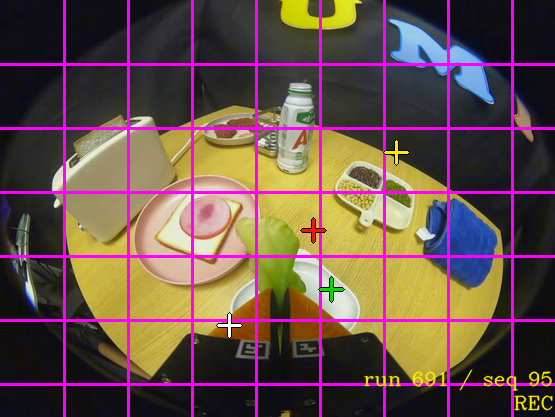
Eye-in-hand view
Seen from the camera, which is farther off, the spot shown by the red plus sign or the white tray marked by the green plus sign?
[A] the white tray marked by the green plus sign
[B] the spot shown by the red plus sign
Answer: B
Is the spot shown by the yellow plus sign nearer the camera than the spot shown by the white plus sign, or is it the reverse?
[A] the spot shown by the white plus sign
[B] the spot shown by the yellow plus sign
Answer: A
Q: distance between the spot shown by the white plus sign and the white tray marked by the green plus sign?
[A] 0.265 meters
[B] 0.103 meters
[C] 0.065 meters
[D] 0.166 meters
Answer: D
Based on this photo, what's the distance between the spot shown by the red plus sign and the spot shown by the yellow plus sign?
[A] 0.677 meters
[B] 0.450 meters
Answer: B
